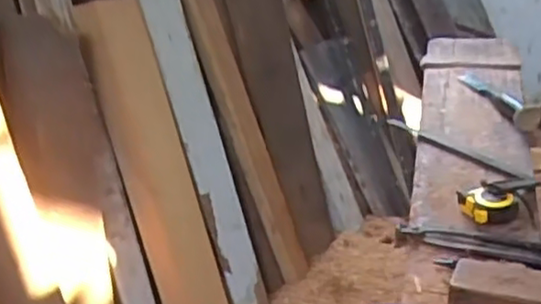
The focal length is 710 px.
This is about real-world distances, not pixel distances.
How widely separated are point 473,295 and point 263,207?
606 millimetres

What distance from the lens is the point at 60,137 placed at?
3.603ft

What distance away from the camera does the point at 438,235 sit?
957mm

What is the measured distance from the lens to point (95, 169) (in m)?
1.142

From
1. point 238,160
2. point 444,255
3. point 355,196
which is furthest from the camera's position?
point 355,196

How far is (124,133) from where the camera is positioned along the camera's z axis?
114.0 centimetres

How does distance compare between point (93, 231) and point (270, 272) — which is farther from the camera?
point (270, 272)

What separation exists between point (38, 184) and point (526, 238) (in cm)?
72.1

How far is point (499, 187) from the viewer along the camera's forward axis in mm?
984

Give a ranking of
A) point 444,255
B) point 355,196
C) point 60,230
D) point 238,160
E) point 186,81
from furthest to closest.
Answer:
point 355,196, point 238,160, point 186,81, point 60,230, point 444,255

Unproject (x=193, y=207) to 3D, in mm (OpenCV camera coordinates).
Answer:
(-135, 97, 1244)

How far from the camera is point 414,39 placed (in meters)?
1.755

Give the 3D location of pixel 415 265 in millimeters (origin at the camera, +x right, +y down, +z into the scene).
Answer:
(191, 149, 920)

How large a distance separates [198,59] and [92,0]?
0.617 ft

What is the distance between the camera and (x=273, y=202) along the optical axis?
1.384m

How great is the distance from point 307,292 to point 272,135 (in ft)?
1.129

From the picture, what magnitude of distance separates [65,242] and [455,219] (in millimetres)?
562

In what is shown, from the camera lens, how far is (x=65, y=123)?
1.095 m

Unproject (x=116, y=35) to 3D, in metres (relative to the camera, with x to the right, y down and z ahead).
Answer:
(-0.236, -0.180, 1.103)

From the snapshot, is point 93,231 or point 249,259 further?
point 249,259

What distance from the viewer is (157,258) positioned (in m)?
1.219

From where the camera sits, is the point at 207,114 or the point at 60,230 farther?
the point at 207,114

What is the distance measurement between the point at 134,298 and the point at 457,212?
1.796 feet
